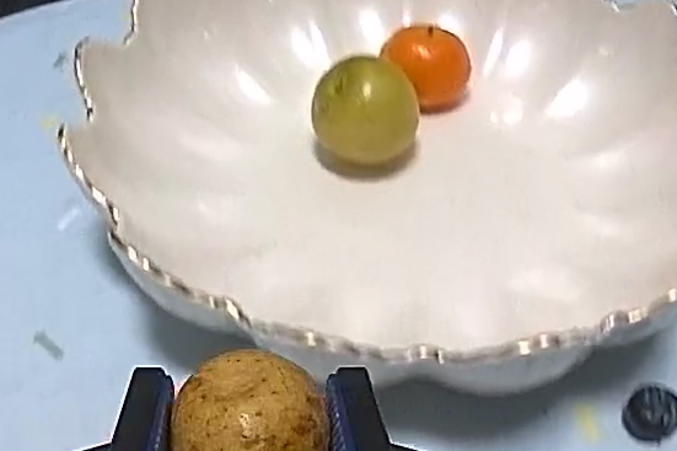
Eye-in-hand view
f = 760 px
<question>To keep the part of the scalloped white bowl located at 553,213 in the shot while discarding one half, left or right, which half goes?</question>
<answer>left</answer>
<question>To carry the green fruit located at 363,102 over to the speckled yellow-brown fruit located at 246,435, should the arm head toward the left side of the frame?</question>
<answer>yes</answer>
<question>If the green fruit located at 363,102 rolls and bumps the speckled yellow-brown fruit located at 246,435, does the speckled yellow-brown fruit located at 246,435 get pushed left or right as the camera sees it?</question>
<answer>left</answer>
<question>If the two were slid sideways, each keeping its distance from the camera, until they overlapped in the picture, which of the speckled yellow-brown fruit located at 246,435 or the green fruit located at 363,102 would be partly hidden?</question>
<answer>the green fruit</answer>
<question>A horizontal line sweeps up the photo from the bottom edge. Which of the speckled yellow-brown fruit located at 246,435 or the green fruit located at 363,102 does it touch first?</question>
<answer>the speckled yellow-brown fruit</answer>
<question>If a waterline drawn on the image rose steadily from its bottom edge, which of the speckled yellow-brown fruit located at 246,435 or the green fruit located at 363,102 would it reach last?</question>
<answer>the green fruit</answer>
